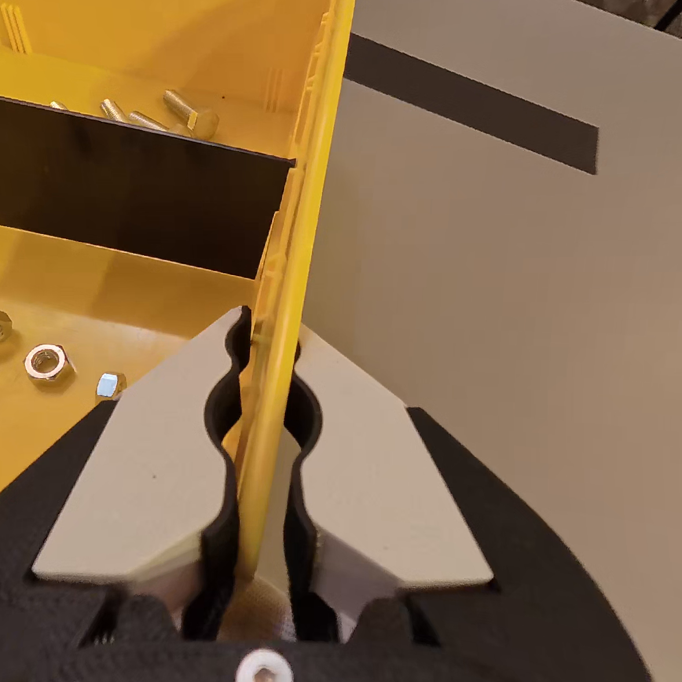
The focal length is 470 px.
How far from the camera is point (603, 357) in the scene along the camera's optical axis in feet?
0.932

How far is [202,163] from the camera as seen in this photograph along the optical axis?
17.0cm

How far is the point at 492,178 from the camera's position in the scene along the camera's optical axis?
1.061 feet

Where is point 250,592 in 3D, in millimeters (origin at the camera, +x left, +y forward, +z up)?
(37, 179, -101)

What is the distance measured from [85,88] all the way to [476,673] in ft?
1.066

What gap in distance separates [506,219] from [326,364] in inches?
9.45

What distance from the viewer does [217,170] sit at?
171 millimetres

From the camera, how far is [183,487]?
72 mm

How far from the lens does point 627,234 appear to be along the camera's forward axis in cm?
33.2

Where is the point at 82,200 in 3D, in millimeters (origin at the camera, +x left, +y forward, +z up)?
(112, 187, 61)

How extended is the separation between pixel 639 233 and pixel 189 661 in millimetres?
365

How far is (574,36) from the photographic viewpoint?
416 mm

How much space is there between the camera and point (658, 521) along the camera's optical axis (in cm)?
25.1

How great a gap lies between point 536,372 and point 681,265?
0.138 m

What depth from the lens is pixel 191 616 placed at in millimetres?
140

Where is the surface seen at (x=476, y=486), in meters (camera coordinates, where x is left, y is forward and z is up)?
(-0.022, 0.082, -0.024)
